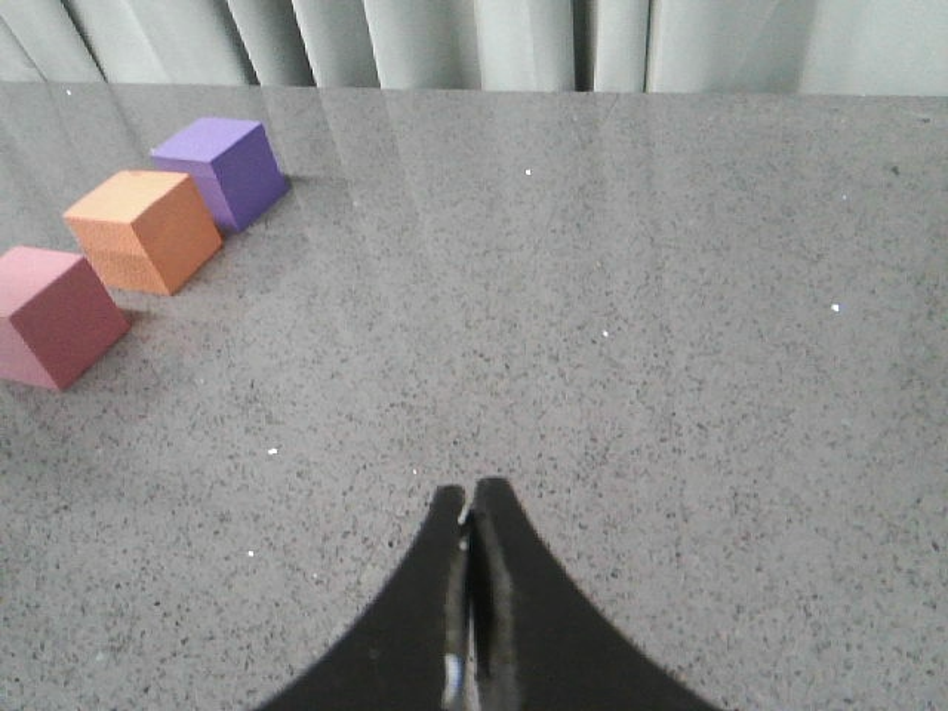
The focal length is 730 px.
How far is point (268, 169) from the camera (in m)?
0.555
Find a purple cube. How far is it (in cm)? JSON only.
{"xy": [225, 154], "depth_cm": 51.4}
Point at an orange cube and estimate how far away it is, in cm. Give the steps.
Position in the image: (145, 233)
Edges: (114, 174), (179, 287)
Apparent size = √((179 − 114)² + (287 − 174)²) = 130 px
Actual size ≈ 9.0 cm
Depth = focal length × actual size / apparent size = 730 × 9.0 / 130 = 50.5 cm
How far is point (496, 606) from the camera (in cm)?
8.1
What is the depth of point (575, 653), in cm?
7.0
